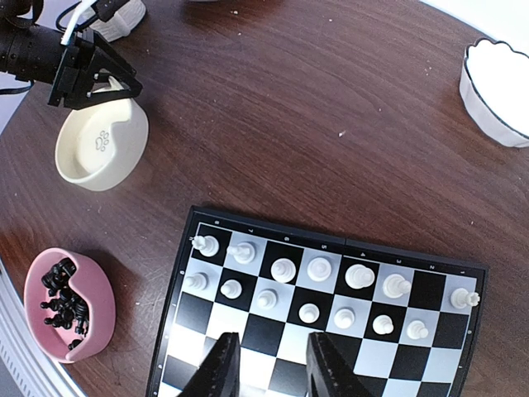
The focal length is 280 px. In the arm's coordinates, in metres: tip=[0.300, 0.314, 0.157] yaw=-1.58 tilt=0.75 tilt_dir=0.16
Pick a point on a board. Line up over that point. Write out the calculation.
Board: at (395, 365)
Going straight down, the gripper lands at: (298, 314)
Offset right in the picture ≈ 0.080 m
Offset up in the picture ≈ -0.051 m
Picture right, in the arm's axes = (cos(yaw), sin(yaw)) = (cos(-1.58), sin(-1.58)) = (-0.009, -1.000)
Picture up, in the arm's axes = (-sin(yaw), cos(yaw)) = (1.000, -0.009)
Move = offset right × picture right + offset up × picture up = 0.080 × (-0.009, -1.000) + (-0.051) × (1.000, -0.009) = (-0.052, -0.080) m
Goal = tip + move = (0.300, 0.314) + (-0.052, -0.080) = (0.248, 0.234) m
Distance to move = √((-0.052)² + (-0.080)²) = 0.095 m
Lined up before moving (within 0.02 m)? 0.095 ≥ 0.02, so no
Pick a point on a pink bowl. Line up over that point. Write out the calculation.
Pink bowl: at (88, 281)
Going straight down, the gripper lands at: (298, 314)
Offset right in the picture ≈ -0.197 m
Offset up in the picture ≈ 0.018 m
Picture right, in the arm's axes = (cos(yaw), sin(yaw)) = (cos(-1.58), sin(-1.58)) = (-0.009, -1.000)
Picture up, in the arm's axes = (-sin(yaw), cos(yaw)) = (1.000, -0.009)
Move = offset right × picture right + offset up × picture up = -0.197 × (-0.009, -1.000) + 0.018 × (1.000, -0.009) = (0.020, 0.197) m
Goal = tip + move = (0.300, 0.314) + (0.020, 0.197) = (0.320, 0.511) m
Distance to move = √(0.020² + 0.197²) = 0.198 m
Lined up before moving (within 0.02 m)? 0.198 ≥ 0.02, so no
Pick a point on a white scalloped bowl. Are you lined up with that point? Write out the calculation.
White scalloped bowl: at (494, 74)
Going straight down, the gripper lands at: (298, 314)
Offset right in the picture ≈ 0.257 m
Offset up in the picture ≈ 0.234 m
Picture right, in the arm's axes = (cos(yaw), sin(yaw)) = (cos(-1.58), sin(-1.58)) = (-0.009, -1.000)
Picture up, in the arm's axes = (-sin(yaw), cos(yaw)) = (1.000, -0.009)
Move = offset right × picture right + offset up × picture up = 0.257 × (-0.009, -1.000) + 0.234 × (1.000, -0.009) = (0.232, -0.259) m
Goal = tip + move = (0.300, 0.314) + (0.232, -0.259) = (0.532, 0.055) m
Distance to move = √(0.232² + (-0.259)²) = 0.348 m
Lined up (within 0.02 m)? 0.348 ≥ 0.02, so no
